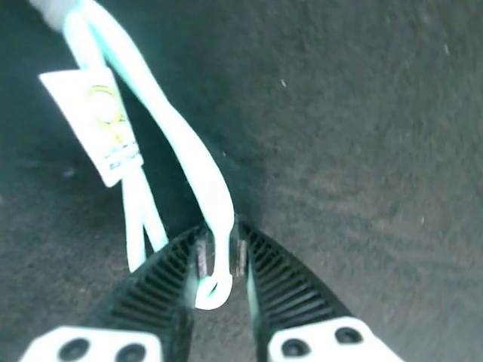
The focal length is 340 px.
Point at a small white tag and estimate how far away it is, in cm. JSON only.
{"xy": [86, 94], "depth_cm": 10.5}
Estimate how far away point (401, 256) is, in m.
0.156
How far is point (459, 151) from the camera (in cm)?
15.0
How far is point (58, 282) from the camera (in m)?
0.128
